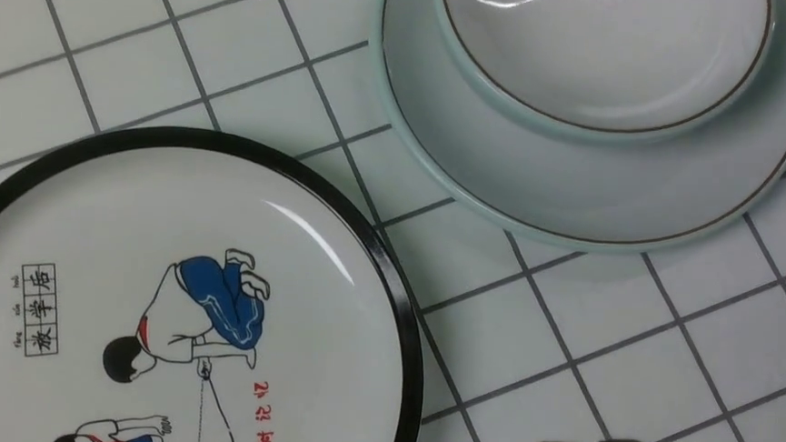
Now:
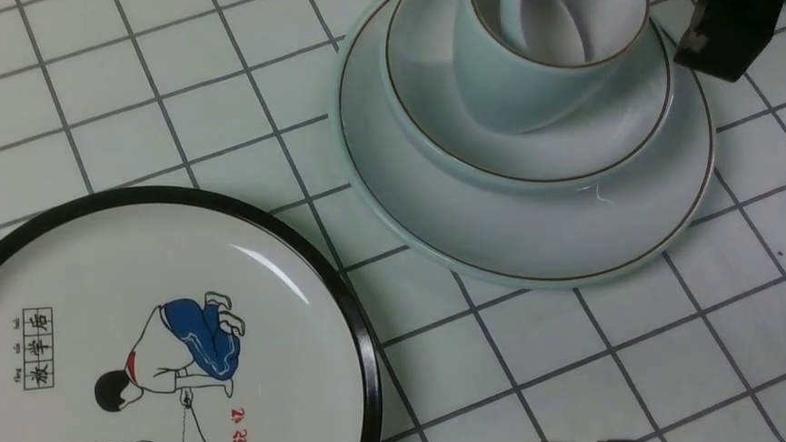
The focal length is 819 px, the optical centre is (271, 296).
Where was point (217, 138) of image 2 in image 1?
[239, 68]
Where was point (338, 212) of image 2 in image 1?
[376, 157]
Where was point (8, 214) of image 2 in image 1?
[5, 154]
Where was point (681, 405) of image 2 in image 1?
[753, 384]
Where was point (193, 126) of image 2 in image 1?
[212, 52]
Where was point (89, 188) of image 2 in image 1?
[94, 124]
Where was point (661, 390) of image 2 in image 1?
[732, 368]
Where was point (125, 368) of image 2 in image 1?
[137, 334]
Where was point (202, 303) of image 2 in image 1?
[222, 261]
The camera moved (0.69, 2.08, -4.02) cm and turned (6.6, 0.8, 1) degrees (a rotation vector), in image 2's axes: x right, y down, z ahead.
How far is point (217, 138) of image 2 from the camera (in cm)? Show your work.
In image 1: (239, 68)
Lens distortion: small
Without the rotation = (239, 68) rotated by (-6.6, -0.8, -1) degrees = (225, 167)
Shift in y = 167 − 138 = 29 px
Pixels from centre = 167 − 296 = -129 px
Depth = (focal length × move down − pixels from centre × move ahead) / shift = (819 × 2.08 − (-129) × (-4.02)) / 29 = (1703.52 − 518.58) / 29 = 1184.94 / 29 = 40.9 cm
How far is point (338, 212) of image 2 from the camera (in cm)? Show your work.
In image 1: (376, 157)
Lens distortion: small
Without the rotation = (376, 157) rotated by (-6.6, -0.8, -1) degrees = (362, 251)
Shift in y = 251 − 212 = 39 px
Pixels from centre = 251 − 296 = -45 px
Depth = (focal length × move down − pixels from centre × move ahead) / shift = (819 × 2.08 − (-45) × (-4.02)) / 39 = (1703.52 − 180.9) / 39 = 1522.62 / 39 = 39.0 cm
